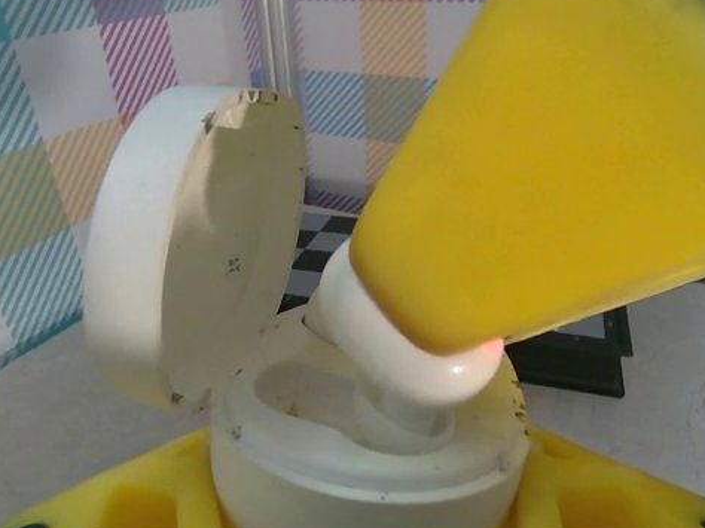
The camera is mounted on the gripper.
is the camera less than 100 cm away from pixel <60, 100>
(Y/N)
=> Y
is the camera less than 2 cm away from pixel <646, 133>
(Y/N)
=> N
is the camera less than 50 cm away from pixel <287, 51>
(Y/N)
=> N
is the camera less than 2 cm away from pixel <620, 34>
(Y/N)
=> N
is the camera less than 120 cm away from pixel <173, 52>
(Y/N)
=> Y
